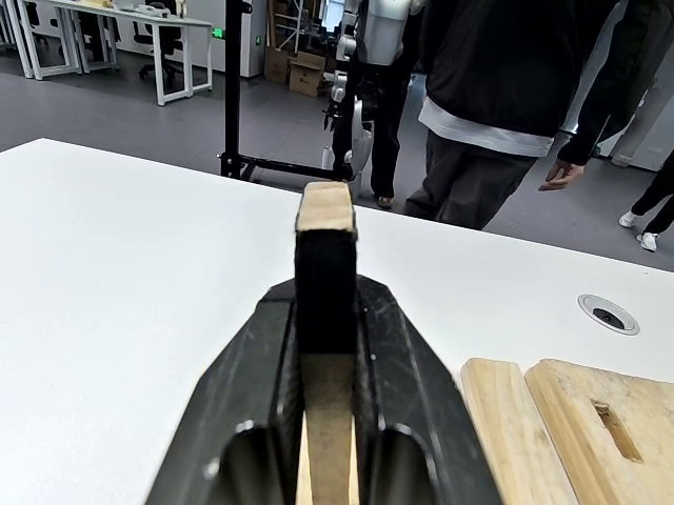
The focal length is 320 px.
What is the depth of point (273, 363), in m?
0.060
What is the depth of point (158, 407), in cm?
17.7
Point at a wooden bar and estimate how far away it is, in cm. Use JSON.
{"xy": [324, 206], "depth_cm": 6.9}
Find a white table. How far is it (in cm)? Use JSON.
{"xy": [117, 254], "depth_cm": 26.9}
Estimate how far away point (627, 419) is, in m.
0.197
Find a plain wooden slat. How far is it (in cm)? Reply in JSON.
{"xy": [506, 422], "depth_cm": 18.4}
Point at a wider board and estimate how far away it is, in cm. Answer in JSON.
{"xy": [574, 422], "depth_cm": 19.1}
